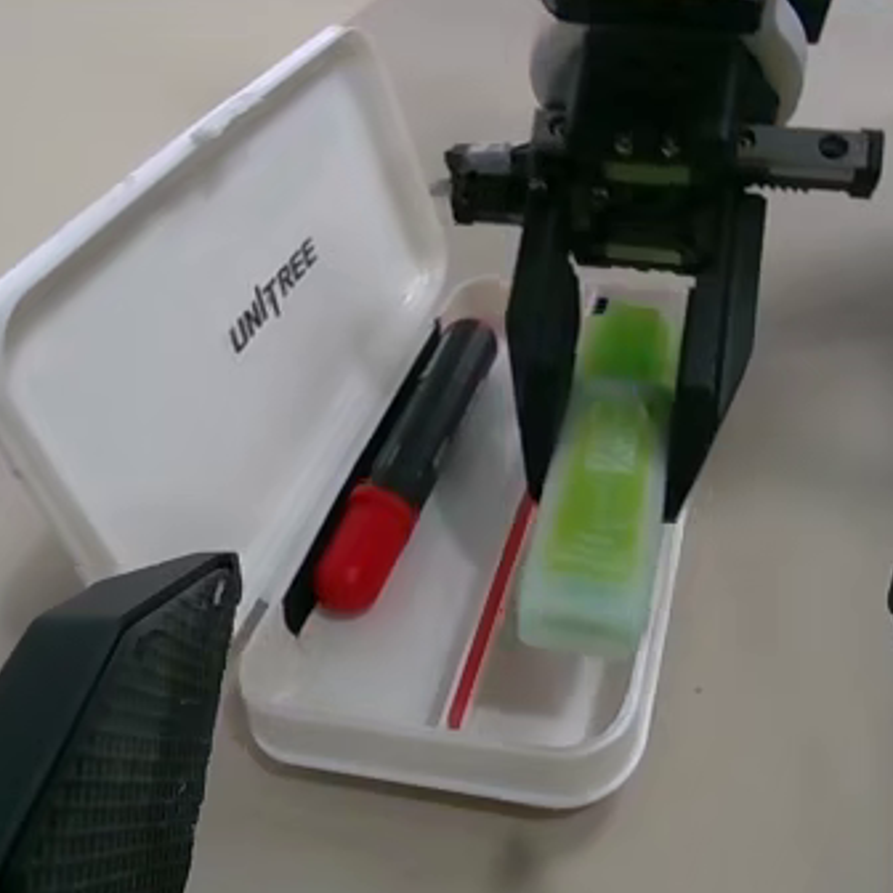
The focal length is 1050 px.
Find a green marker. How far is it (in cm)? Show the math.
Position in the image: (599, 485)
Edges: (551, 470), (663, 488)
Apparent size = √((663 − 551)² + (488 − 470)²) = 113 px
Physical size ≈ 2.5 cm
Depth = focal length × physical size / apparent size = 1050 × 2.5 / 113 = 23.2 cm
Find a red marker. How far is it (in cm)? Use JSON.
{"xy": [399, 479], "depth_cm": 27.3}
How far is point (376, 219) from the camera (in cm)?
31.5
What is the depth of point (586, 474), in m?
0.23
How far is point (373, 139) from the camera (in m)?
0.31
